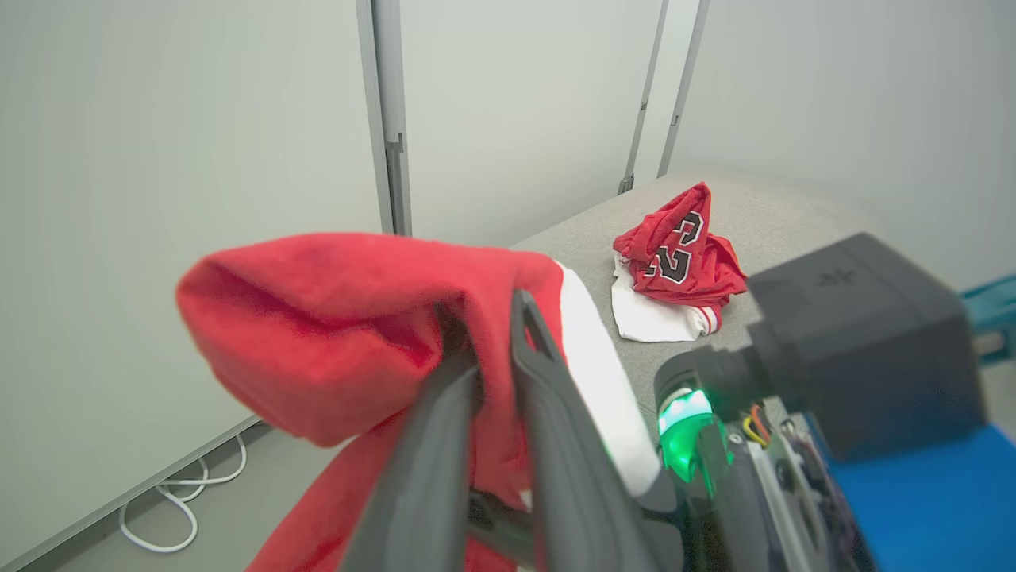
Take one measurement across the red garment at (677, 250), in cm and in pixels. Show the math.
True size ~ 13.1 cm
Opposite edges: (657, 210), (705, 306)
Size in pixels = sqrt((705 - 657)**2 + (306 - 210)**2) = 107 px
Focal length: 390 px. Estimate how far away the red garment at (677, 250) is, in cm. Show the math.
Depth = focal length * true size / size in pixels = 390 * 13.1 / 107 = 47.7 cm
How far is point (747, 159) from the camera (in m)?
1.259
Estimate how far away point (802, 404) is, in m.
0.070
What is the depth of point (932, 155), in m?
0.925
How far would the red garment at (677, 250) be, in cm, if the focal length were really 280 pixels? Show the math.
Depth = focal length * true size / size in pixels = 280 * 13.1 / 107 = 34.3 cm
